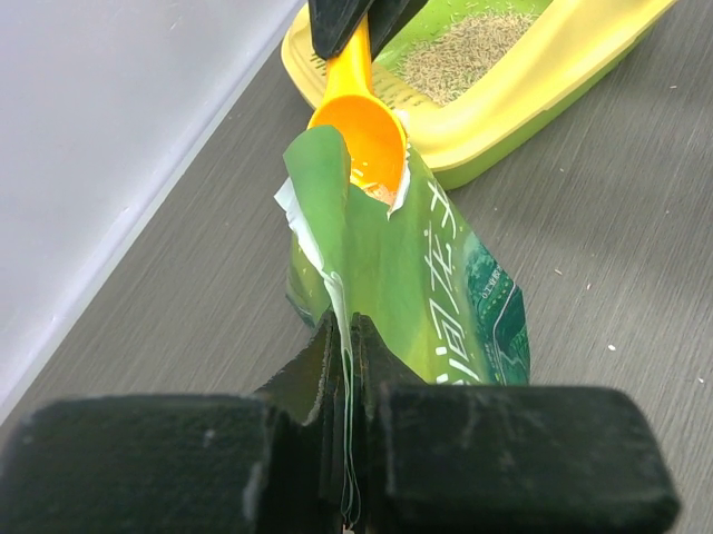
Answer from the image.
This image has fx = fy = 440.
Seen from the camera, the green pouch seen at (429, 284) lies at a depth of 193mm.
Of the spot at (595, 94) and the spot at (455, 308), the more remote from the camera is the spot at (595, 94).
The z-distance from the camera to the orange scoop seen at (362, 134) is 233mm.
